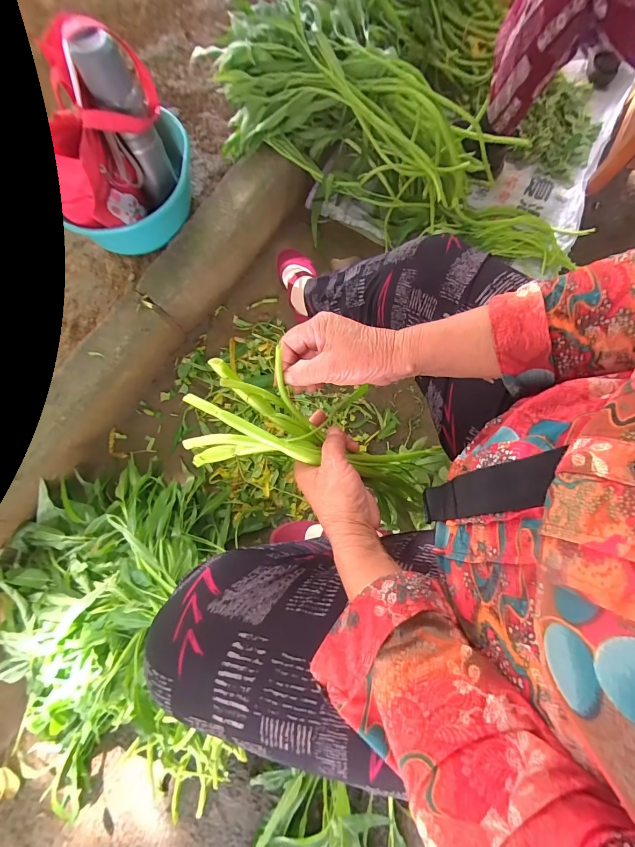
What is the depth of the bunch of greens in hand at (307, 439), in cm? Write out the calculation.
Endpoints: (185, 395), (438, 474)
Physical size ≈ 28.9 cm
Apparent size = √((438 - 185)² + (474 - 395)²) = 265 px
Focal length ≈ 350 px
Depth = focal length × physical size / apparent size = 350 × 28.9 / 265 = 38.2 cm
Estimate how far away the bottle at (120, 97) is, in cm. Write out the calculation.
Endpoints: (75, 31), (170, 195)
Physical size ≈ 33.5 cm
Apparent size = √((170 - 75)² + (195 - 31)²) = 190 px
Depth = focal length × physical size / apparent size = 350 × 33.5 / 190 = 61.7 cm
